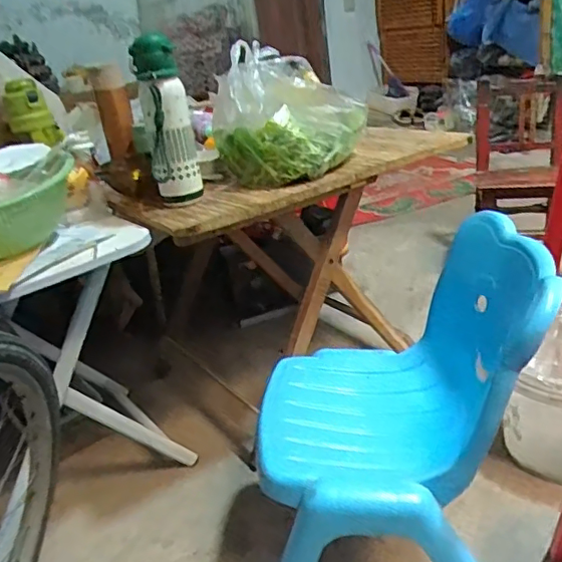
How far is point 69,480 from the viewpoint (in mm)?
1160

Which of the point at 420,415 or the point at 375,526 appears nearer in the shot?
the point at 375,526

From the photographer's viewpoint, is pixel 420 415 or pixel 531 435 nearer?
pixel 420 415

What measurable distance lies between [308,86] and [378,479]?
26.03 inches

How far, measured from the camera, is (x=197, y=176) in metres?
0.90

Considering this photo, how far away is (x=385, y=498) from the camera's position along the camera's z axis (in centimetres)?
66.8

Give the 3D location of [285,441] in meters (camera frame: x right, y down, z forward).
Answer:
(0.006, 0.213, 0.758)

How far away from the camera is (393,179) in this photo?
8.352ft

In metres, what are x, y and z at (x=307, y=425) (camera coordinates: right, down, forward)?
(0.037, 0.202, 0.798)

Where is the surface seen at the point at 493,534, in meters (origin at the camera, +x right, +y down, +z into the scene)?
(0.331, 0.395, 0.888)

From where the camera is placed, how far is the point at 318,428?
0.79 metres

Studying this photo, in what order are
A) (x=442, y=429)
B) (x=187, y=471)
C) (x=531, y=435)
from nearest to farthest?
(x=442, y=429)
(x=531, y=435)
(x=187, y=471)

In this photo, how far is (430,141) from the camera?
42.70 inches

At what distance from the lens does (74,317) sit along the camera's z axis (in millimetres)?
861

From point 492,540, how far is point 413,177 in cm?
196.6

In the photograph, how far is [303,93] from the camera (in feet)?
3.25

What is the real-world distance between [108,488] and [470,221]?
2.867ft

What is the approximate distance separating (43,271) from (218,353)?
0.67 meters

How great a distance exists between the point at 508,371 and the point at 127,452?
2.851 feet

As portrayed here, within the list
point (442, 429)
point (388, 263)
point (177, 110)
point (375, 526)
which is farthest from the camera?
point (388, 263)

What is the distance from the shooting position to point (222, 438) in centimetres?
117.4

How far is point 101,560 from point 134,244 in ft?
1.83

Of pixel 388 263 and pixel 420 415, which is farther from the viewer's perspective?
pixel 388 263
